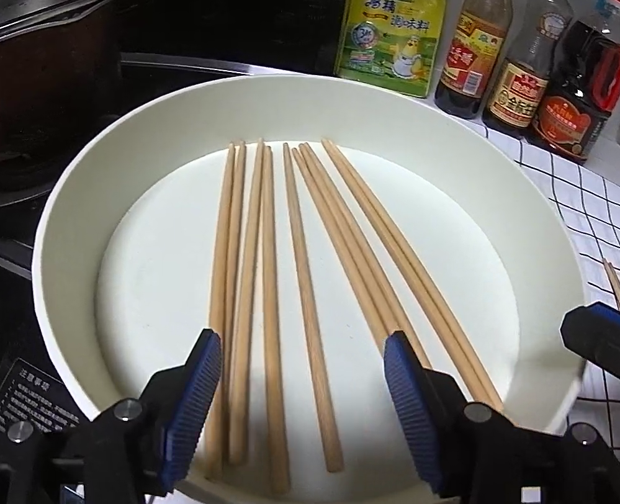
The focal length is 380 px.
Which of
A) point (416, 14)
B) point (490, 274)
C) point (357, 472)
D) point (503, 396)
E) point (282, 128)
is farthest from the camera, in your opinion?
point (416, 14)

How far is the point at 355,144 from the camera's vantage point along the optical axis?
306 mm

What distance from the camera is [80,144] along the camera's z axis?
0.239 metres

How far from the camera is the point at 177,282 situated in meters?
0.203

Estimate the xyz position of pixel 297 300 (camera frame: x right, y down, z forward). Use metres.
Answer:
(-0.007, 0.026, 0.207)

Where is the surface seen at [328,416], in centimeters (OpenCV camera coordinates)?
(0.9, 7.6, 16.3)

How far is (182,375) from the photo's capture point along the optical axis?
0.305 ft

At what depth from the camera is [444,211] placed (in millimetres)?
275

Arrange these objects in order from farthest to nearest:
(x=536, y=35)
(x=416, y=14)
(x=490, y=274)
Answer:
(x=416, y=14)
(x=536, y=35)
(x=490, y=274)

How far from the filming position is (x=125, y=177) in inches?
8.75

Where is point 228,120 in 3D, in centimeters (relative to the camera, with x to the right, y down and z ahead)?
(-6.2, -10.0, 27.3)

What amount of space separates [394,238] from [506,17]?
0.346 metres

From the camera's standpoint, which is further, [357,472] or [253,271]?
[253,271]

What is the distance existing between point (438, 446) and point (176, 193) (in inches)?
9.01

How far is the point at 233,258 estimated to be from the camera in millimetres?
214

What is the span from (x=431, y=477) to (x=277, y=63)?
0.485m

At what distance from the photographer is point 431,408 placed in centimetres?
8.3

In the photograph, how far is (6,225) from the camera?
0.218 meters

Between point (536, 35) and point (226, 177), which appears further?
point (536, 35)

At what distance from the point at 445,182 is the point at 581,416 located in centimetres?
20.9

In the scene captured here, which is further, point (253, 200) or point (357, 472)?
point (253, 200)

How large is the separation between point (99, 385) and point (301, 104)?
0.802ft

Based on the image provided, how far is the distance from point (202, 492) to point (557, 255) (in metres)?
0.219
